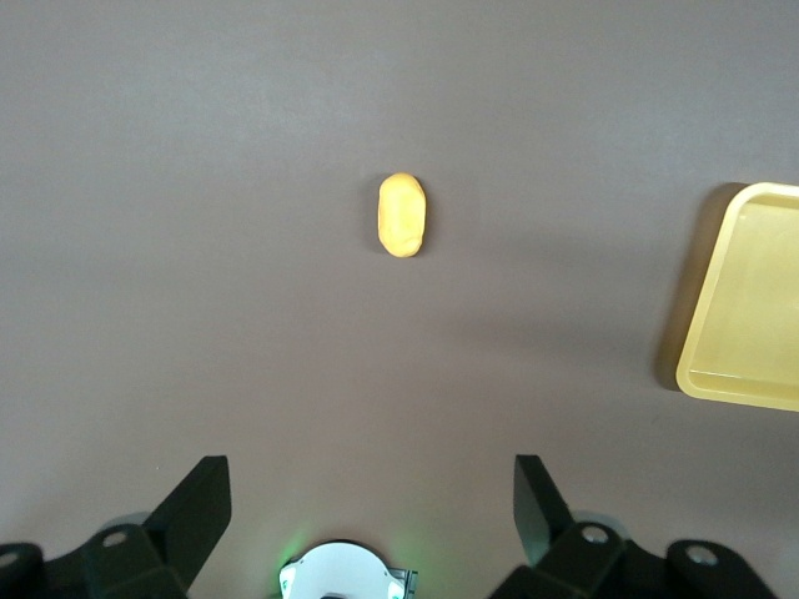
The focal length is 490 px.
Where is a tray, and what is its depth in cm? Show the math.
Pixel: (739, 358)
Endpoints: (737, 195), (737, 402)
Size in the image = 402 − 195 = 207 px
Real size ≈ 25.4 cm
Depth = focal length × real size / size in the image = 490 × 25.4 / 207 = 60.1 cm
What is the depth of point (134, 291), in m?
0.632
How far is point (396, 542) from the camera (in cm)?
71.6
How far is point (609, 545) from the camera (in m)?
0.101
